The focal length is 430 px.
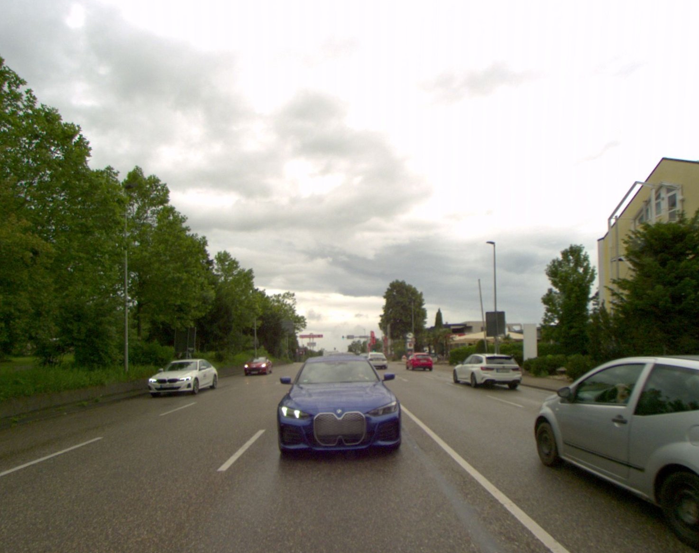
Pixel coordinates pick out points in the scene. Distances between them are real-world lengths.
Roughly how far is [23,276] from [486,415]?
39.9 feet

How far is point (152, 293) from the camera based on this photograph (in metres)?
23.2

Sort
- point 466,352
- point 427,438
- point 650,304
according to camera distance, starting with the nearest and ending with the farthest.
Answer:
1. point 427,438
2. point 650,304
3. point 466,352

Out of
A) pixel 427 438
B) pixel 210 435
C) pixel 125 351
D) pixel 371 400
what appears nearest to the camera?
pixel 371 400

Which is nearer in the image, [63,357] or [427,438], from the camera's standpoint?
[427,438]

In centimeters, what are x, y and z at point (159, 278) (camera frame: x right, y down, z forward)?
(-1197, 26, 2730)

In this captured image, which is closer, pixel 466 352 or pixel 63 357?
pixel 63 357

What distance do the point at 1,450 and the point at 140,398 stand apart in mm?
9565

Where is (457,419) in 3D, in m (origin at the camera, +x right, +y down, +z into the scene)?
(2.57, 3.41, 9.84)

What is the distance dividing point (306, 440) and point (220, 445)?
280 centimetres

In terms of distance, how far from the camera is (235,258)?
4391cm

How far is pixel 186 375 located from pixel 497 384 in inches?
482

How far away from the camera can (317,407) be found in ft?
19.8

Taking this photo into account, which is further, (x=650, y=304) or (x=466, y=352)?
(x=466, y=352)

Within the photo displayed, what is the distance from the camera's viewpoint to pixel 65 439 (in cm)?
874

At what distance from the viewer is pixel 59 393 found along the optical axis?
42.3ft

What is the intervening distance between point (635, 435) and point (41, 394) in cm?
1462

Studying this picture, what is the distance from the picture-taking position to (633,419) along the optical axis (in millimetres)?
3785

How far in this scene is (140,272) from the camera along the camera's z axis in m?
21.9

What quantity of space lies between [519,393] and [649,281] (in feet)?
18.7

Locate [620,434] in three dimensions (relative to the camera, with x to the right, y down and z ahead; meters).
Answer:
(2.51, 1.47, 3.84)

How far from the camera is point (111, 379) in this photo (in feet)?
53.0

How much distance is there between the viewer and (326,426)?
18.1ft
